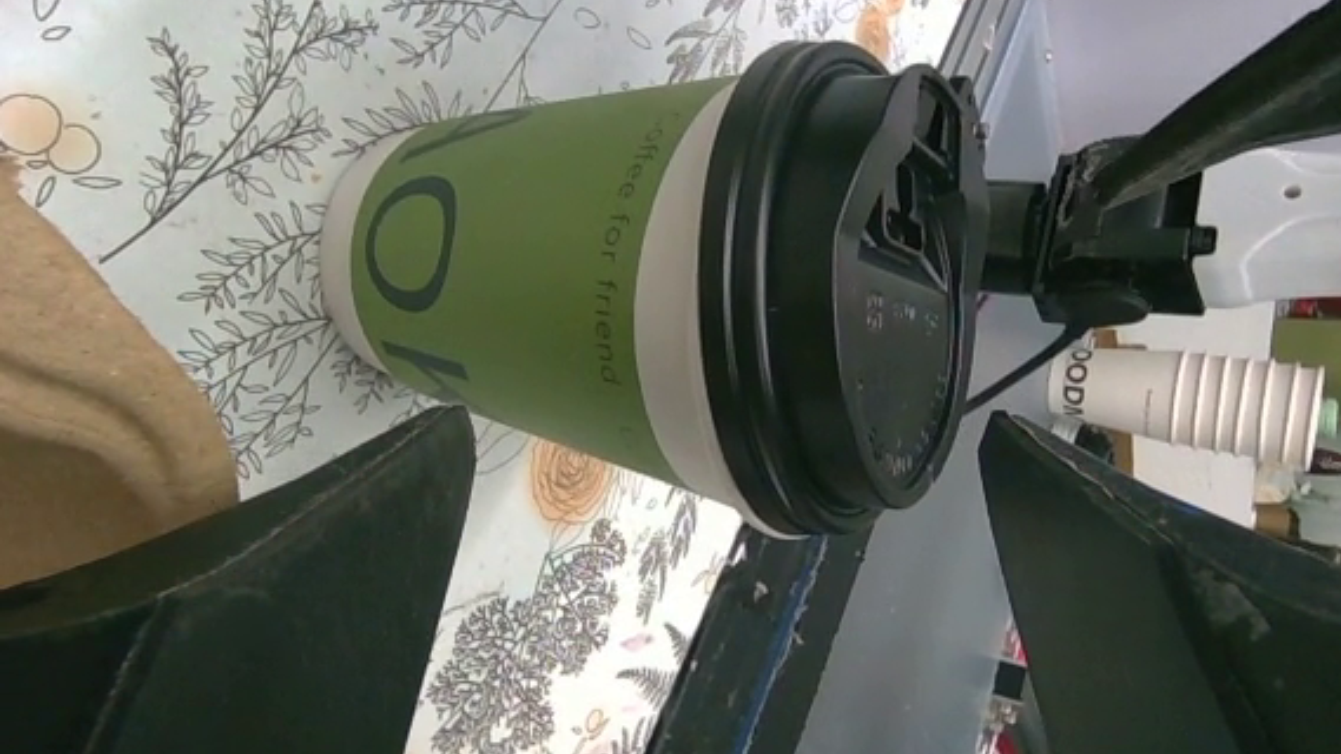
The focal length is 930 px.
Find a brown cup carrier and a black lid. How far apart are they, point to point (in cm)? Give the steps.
Brown cup carrier: at (111, 441), depth ≈ 10.2 cm
Black lid: at (844, 210), depth ≈ 13.2 cm
Difference in the image plane ≈ 9.0 cm
Depth difference = 13.2 − 10.2 = 3.0 cm
Straight-line distance = √(difference in the image plane² + depth difference²) = √(9.0² + 3.0²) = 9.5 cm
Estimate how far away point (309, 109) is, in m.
0.19
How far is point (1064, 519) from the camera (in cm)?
11.2
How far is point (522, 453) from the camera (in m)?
0.26
